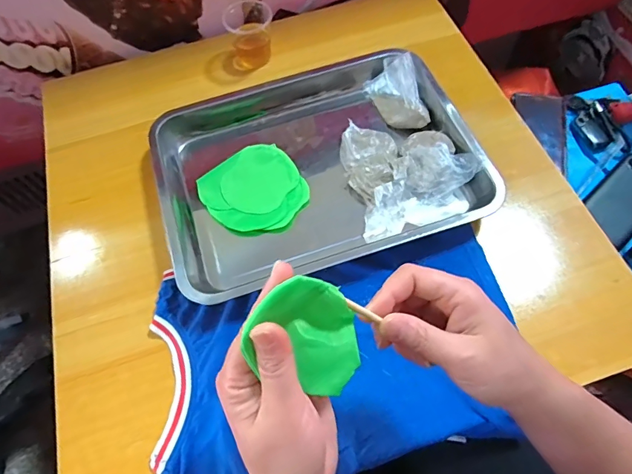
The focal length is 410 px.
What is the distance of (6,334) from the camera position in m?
0.937

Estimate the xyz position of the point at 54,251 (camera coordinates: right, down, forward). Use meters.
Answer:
(-0.307, 0.017, 0.486)

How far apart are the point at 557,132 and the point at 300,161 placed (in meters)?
0.423

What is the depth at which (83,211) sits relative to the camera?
0.510 metres

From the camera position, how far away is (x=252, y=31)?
1.969 ft

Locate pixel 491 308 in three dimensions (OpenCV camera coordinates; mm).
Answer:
(111, 45, 261)

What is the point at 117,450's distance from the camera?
38.9 centimetres

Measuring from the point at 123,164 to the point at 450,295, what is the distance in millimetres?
468

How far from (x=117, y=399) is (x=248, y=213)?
23.4 cm

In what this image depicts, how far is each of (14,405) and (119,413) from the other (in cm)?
28.7

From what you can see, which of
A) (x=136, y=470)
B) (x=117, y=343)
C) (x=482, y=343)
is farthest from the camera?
(x=117, y=343)

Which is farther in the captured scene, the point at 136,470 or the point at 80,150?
the point at 80,150

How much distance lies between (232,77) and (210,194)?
0.225 meters

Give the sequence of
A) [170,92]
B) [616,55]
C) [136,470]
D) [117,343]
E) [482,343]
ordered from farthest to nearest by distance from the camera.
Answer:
[616,55] → [170,92] → [117,343] → [136,470] → [482,343]

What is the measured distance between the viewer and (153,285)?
462mm

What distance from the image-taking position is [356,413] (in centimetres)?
39.0

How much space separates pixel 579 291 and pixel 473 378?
0.275m

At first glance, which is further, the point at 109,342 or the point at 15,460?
the point at 15,460

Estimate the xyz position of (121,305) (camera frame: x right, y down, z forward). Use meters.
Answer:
(-0.213, 0.075, 0.454)

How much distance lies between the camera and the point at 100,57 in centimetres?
66.0

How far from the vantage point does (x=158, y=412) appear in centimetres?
40.2

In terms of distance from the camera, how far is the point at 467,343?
0.813 ft
